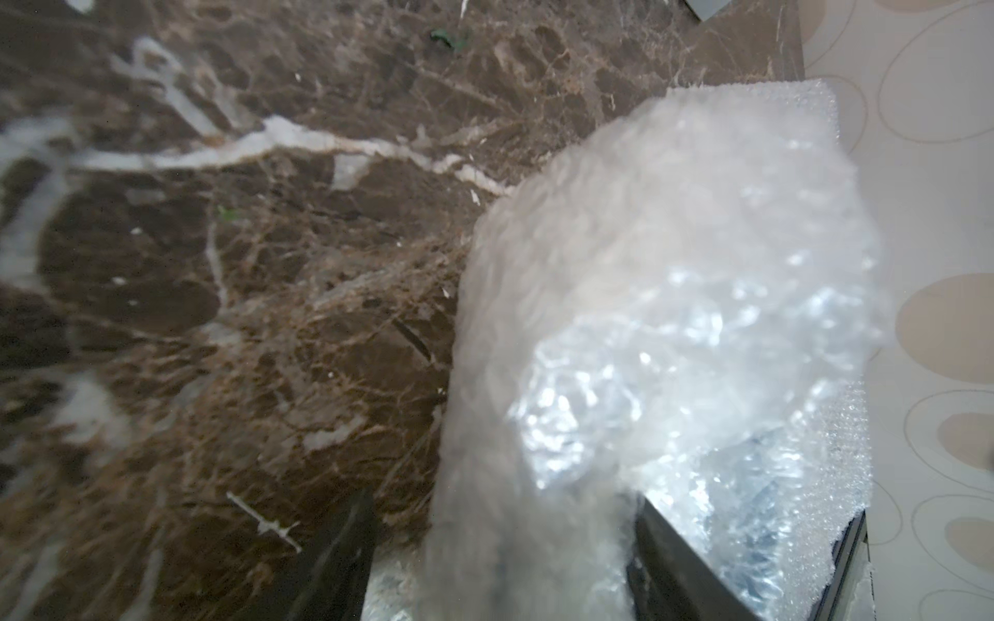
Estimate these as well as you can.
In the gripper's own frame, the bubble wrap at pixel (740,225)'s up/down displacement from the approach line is 7.3 centimetres up.
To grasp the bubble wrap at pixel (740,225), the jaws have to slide right.
